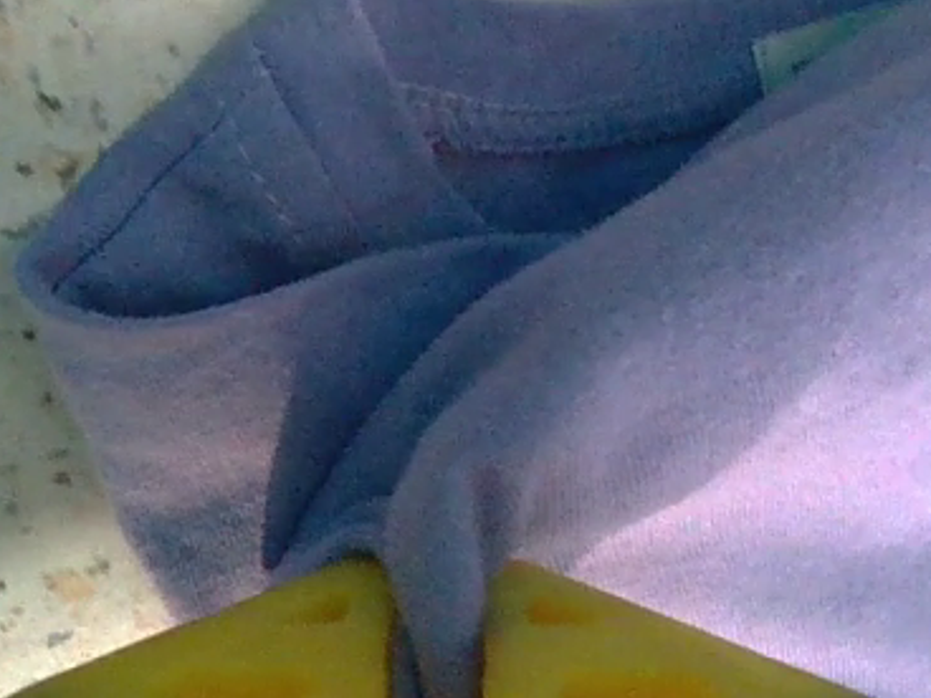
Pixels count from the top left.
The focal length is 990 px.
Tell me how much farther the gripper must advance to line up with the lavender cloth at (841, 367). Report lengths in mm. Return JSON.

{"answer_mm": 12}

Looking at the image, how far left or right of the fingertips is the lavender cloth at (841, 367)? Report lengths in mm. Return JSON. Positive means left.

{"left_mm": -39}

